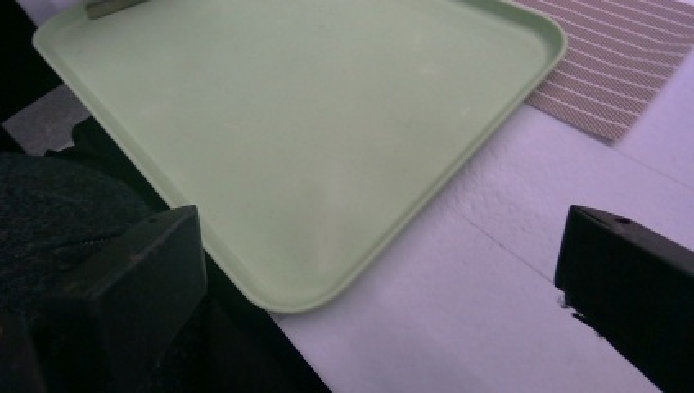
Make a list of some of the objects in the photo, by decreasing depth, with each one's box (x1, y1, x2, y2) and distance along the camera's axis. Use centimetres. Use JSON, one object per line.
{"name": "striped placemat", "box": [516, 0, 694, 141], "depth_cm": 23.9}
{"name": "light green tray", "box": [34, 0, 566, 313], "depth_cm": 23.3}

